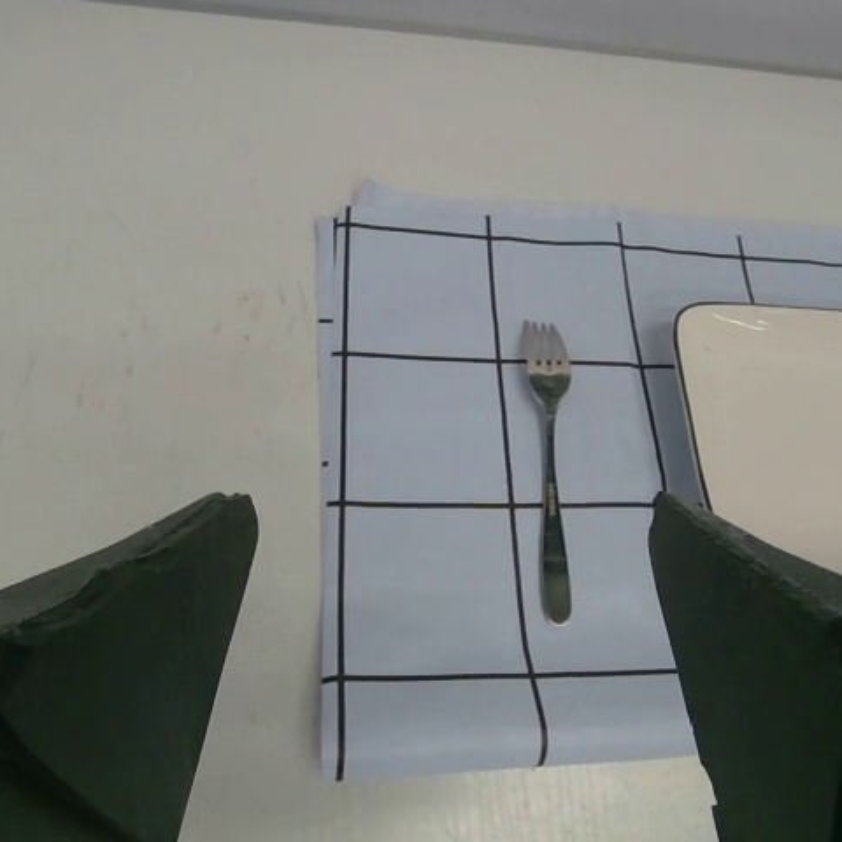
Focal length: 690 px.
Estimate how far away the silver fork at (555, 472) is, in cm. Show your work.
Actual size ~ 15.8 cm
Edges: (544, 325), (567, 617)
Size in the image = sqrt((567 - 544)**2 + (617 - 325)**2) = 293 px
Depth = focal length * actual size / size in the image = 690 * 15.8 / 293 = 37.2 cm
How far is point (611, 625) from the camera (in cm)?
32.1
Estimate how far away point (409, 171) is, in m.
0.422
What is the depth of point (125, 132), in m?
0.403
